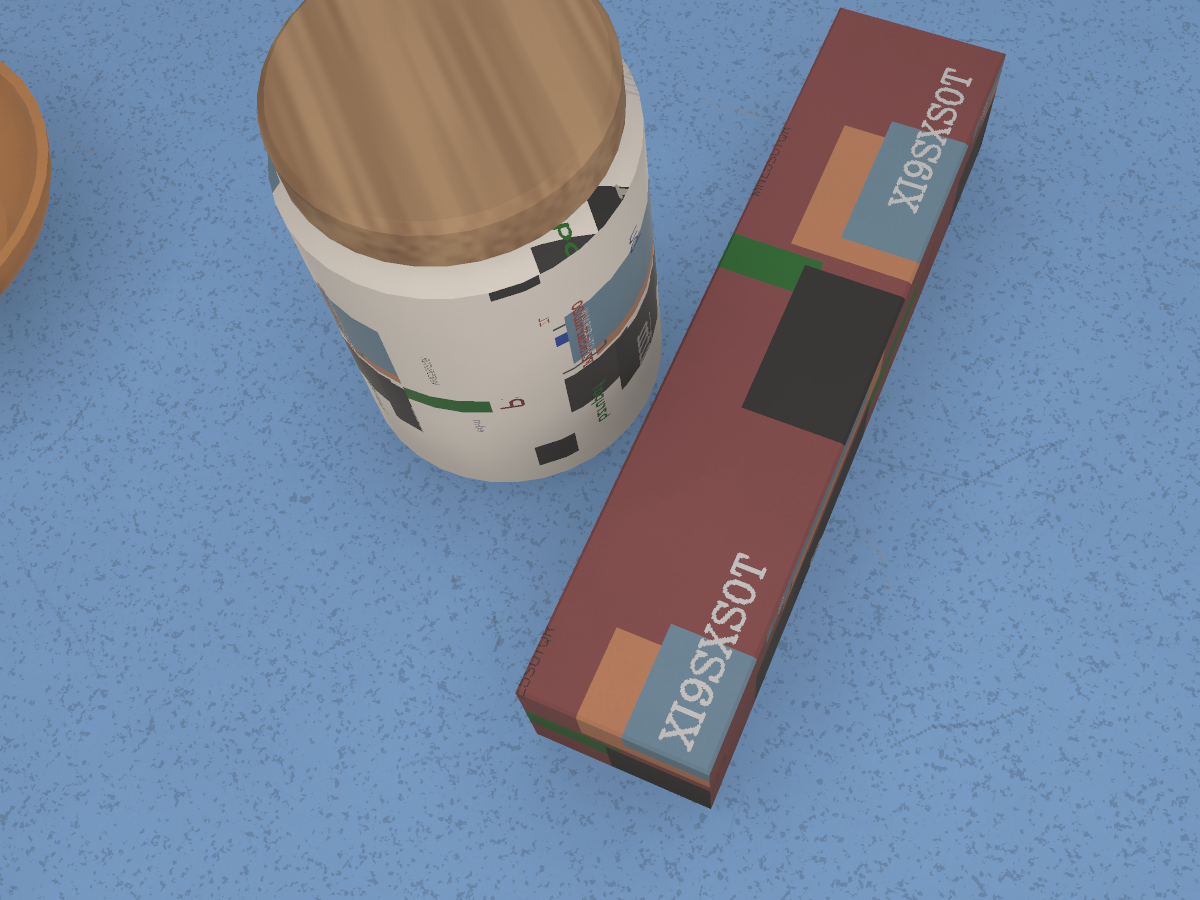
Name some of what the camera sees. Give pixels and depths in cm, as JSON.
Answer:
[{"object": "jar", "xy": [473, 219], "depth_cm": 26.5}]

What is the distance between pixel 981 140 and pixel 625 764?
0.202 m

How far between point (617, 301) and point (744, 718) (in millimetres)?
102

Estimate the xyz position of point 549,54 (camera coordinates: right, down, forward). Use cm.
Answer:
(-1.0, -7.9, 27.9)

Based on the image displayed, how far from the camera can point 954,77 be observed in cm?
36.5

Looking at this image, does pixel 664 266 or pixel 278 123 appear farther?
pixel 664 266

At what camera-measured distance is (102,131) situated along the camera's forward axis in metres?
0.433

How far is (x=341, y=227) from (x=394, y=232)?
12 mm

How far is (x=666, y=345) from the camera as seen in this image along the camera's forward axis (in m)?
0.386

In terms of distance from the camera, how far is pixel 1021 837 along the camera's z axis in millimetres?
325

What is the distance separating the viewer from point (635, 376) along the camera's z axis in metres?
0.353

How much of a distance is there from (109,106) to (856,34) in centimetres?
23.0

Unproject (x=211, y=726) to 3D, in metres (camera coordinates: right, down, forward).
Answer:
(-0.097, 0.069, 0.352)

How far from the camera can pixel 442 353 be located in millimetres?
303

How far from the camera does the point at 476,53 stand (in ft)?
0.921

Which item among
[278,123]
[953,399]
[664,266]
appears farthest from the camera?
[664,266]

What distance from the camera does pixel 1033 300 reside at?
382mm

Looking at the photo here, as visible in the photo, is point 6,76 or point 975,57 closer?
point 975,57
